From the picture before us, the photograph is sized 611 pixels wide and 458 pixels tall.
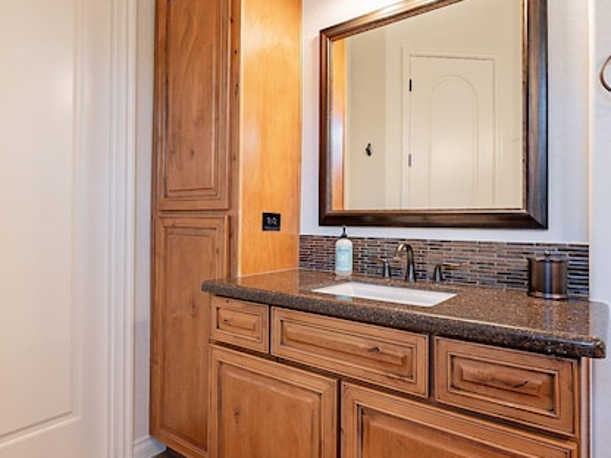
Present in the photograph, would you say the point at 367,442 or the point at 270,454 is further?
the point at 270,454

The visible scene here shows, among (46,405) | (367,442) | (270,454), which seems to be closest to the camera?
(367,442)

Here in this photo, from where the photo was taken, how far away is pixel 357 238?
1750 mm

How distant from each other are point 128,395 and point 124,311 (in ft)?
1.29

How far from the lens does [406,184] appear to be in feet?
5.41

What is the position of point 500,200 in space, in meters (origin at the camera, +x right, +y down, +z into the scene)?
(0.68, -0.10, 1.40)

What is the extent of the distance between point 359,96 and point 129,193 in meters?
1.16

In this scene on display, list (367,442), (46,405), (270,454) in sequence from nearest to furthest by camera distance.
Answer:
(367,442) < (270,454) < (46,405)

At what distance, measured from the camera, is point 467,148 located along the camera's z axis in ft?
4.90

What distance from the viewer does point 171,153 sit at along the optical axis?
185 centimetres

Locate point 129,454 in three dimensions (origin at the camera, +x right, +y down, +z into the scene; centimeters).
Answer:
(-82, 104, 187)

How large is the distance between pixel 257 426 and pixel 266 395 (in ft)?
0.39

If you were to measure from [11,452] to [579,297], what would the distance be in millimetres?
2121

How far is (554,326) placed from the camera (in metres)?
0.88

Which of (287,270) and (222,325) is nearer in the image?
(222,325)

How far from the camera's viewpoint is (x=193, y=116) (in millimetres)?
1750

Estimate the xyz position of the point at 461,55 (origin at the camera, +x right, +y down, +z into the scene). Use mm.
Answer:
(598, -671, 1506)

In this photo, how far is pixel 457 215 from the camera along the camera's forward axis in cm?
149

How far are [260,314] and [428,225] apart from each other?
2.41 ft

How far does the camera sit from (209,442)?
1.49m

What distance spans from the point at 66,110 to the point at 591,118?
1.96 meters

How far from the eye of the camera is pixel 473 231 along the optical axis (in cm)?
147

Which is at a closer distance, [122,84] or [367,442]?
[367,442]
